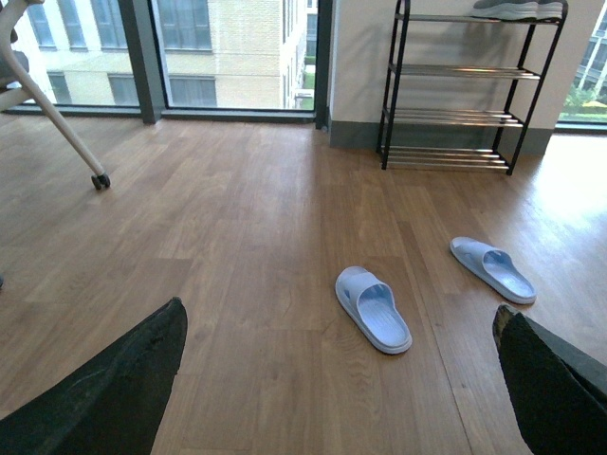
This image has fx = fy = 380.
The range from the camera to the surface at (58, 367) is 66cm.
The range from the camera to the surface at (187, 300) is 81cm.
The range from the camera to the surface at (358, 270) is 83cm.
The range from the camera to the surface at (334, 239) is 102cm.
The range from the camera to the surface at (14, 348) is 69cm.
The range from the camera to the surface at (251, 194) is 123cm.
